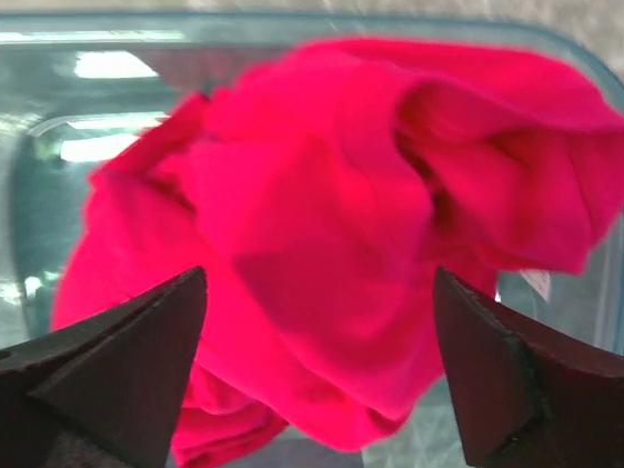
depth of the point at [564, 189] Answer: 15.8 cm
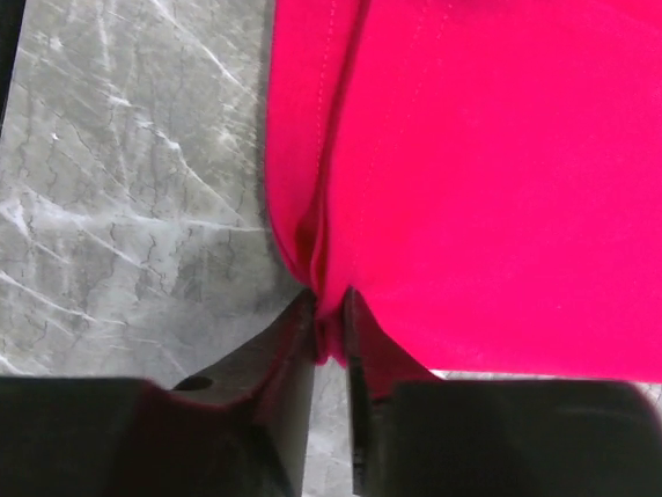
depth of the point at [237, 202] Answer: 13.5 cm
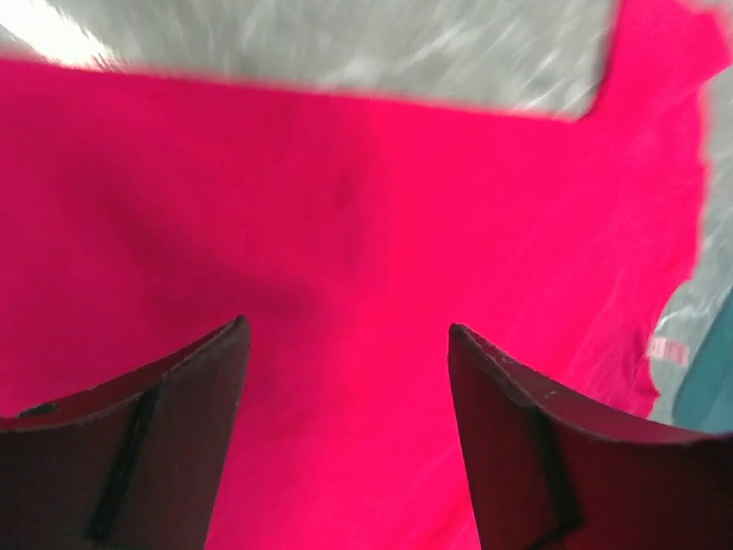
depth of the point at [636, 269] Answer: 44.0 cm
